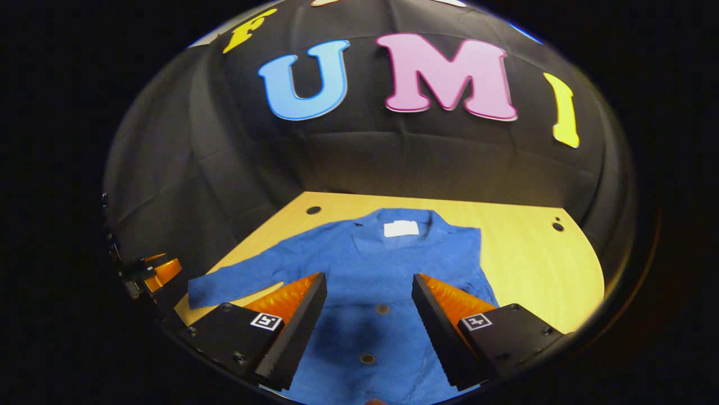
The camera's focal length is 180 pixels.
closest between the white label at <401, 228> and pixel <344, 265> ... pixel <344, 265>
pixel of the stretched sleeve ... <236, 281>
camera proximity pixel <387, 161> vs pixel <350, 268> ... pixel <350, 268>
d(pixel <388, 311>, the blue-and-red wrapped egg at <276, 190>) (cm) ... blue-and-red wrapped egg not visible
